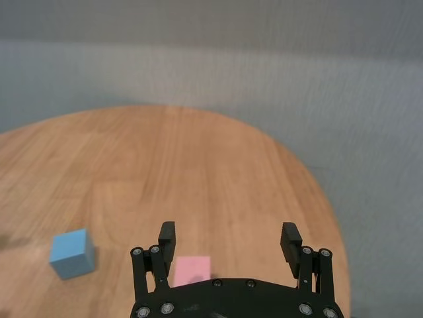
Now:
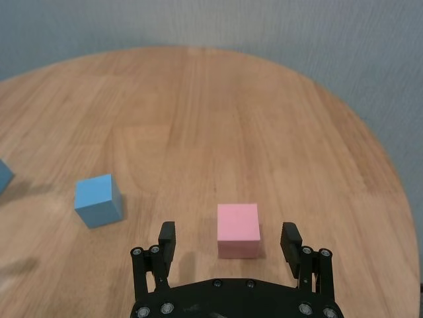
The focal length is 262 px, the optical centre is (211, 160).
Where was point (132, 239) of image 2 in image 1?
[101, 289]
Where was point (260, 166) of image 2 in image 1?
[220, 219]
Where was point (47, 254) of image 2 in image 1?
[19, 306]
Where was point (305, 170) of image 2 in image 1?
[259, 223]
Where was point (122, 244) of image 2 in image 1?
[91, 294]
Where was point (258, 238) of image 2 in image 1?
hidden
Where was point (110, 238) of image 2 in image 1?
[80, 289]
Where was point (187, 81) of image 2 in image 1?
[163, 138]
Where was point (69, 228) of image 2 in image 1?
[43, 280]
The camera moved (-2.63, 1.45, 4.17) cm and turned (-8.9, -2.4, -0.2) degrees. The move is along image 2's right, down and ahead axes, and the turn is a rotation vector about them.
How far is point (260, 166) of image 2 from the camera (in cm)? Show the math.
Same point in image 1: (220, 219)
Lens distortion: small
Corrected for the turn = (220, 219) rotated by (8.9, 2.4, 0.2) degrees = (231, 177)
Disparity in x = 231 - 260 = -29 px
Pixels from centre = 231 - 211 = 20 px
Depth = (focal length · move right - pixels from centre · move ahead) / disparity = (262 · (-2.63) - 20 · 4.17) / (-29) = (-689.06 - 83.4) / (-29) = -772.46 / (-29) = 26.6 cm
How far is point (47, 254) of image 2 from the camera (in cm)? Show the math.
Same point in image 1: (19, 306)
Lens distortion: small
Corrected for the turn = (19, 306) rotated by (8.9, 2.4, 0.2) degrees = (47, 253)
Disparity in y = 253 - 254 = -1 px, too small to triangulate
Depth ≈ 21.2 cm
